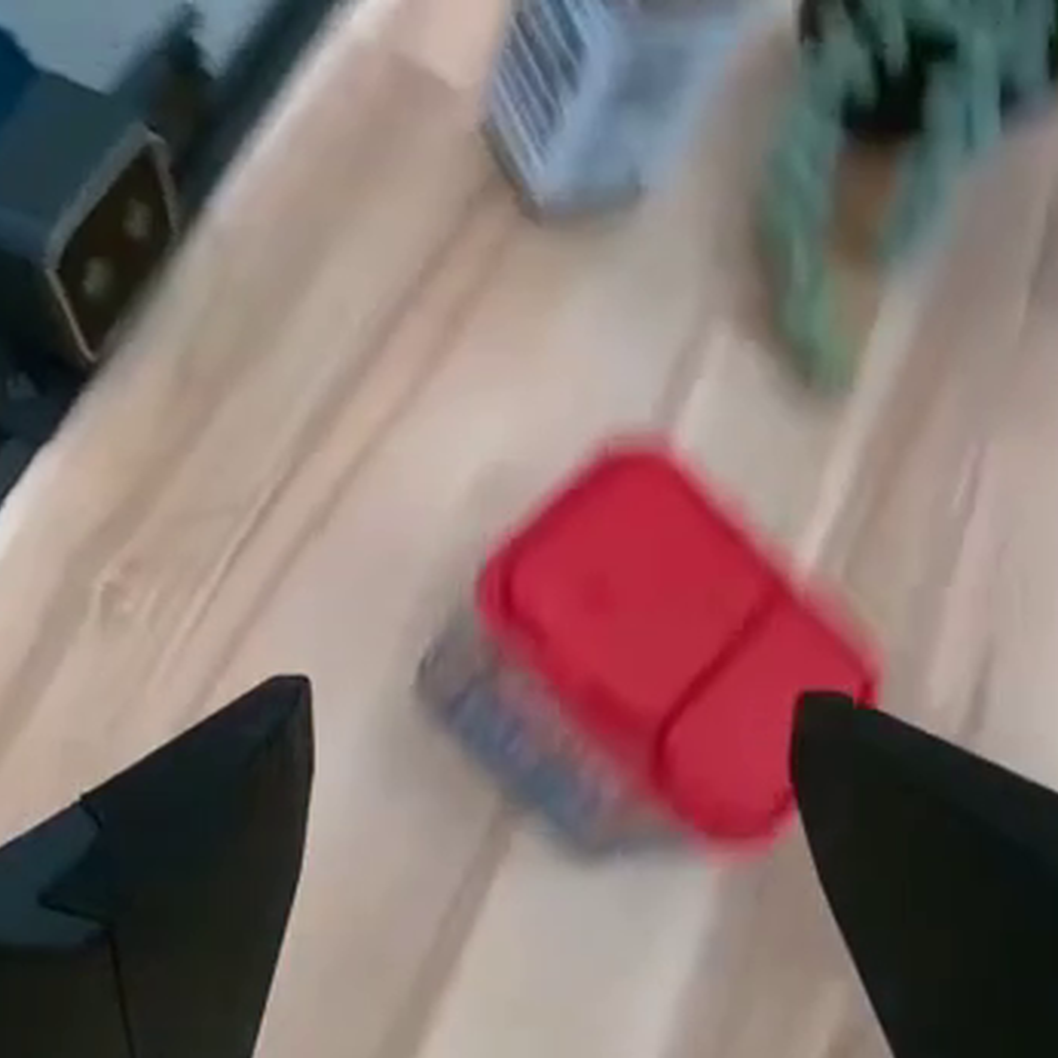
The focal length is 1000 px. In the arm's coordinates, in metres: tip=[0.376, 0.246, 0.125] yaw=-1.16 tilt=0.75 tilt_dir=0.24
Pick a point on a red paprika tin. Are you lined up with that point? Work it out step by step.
Red paprika tin: at (622, 668)
Going straight down, the gripper lands at: (425, 843)
Gap right in the picture ≈ 0.021 m
Gap up in the picture ≈ 0.019 m
Picture right, in the arm's axes = (cos(yaw), sin(yaw)) = (cos(-1.16), sin(-1.16)) = (0.399, -0.917)
Picture up, in the arm's axes = (-sin(yaw), cos(yaw)) = (0.917, 0.399)
Move = gap right · picture right + gap up · picture up = 0.021 · (0.399, -0.917) + 0.019 · (0.917, 0.399) = (0.026, -0.012) m
Target = tip + move = (0.376, 0.246) + (0.026, -0.012) = (0.402, 0.234) m
Distance to move = √(0.026² + (-0.012)²) = 0.029 m
Lined up (within 0.02 m)? 0.029 ≥ 0.02, so no
